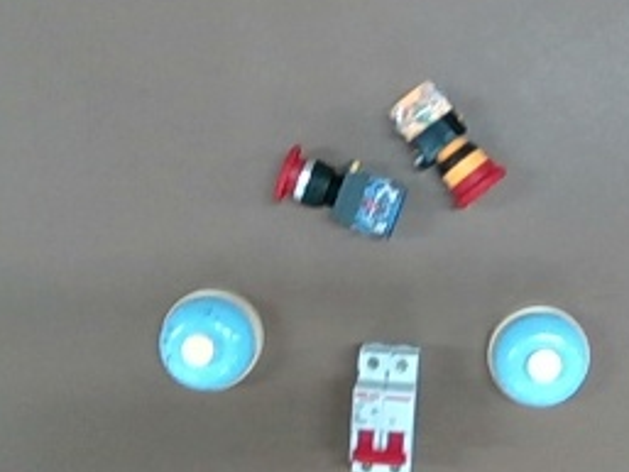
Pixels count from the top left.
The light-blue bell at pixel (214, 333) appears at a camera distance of 57 centimetres.
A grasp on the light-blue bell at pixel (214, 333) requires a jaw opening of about 6 centimetres.
